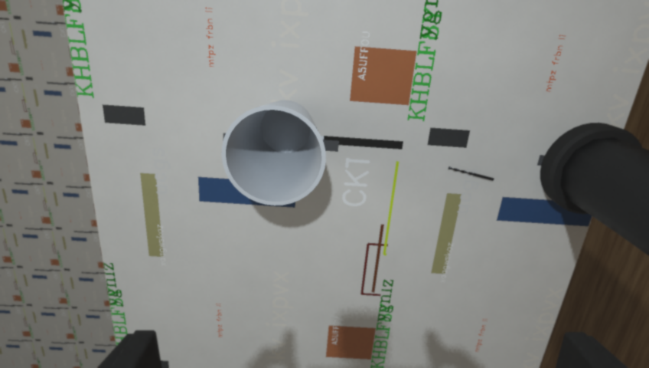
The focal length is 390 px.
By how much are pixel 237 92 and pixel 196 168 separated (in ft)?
0.29

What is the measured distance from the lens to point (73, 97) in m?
1.27

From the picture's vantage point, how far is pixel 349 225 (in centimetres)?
41.6

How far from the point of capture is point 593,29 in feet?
1.13

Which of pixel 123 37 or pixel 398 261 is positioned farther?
pixel 398 261

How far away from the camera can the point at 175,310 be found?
45.5cm

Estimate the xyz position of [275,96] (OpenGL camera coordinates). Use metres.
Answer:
(-0.047, 0.082, -0.366)

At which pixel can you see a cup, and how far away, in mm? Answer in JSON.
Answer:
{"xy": [274, 153], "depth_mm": 374}

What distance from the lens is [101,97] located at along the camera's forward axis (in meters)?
0.37

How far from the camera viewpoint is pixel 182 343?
1.553ft

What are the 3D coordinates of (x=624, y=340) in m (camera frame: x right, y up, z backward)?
(0.449, -0.234, -0.580)

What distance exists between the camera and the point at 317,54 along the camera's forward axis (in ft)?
1.16

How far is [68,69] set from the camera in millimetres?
1240

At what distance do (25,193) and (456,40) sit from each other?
5.233 feet

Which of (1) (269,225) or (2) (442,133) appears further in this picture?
(1) (269,225)

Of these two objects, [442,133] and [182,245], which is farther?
[182,245]

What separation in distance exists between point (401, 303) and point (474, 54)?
280mm

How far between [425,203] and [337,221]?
0.09 meters
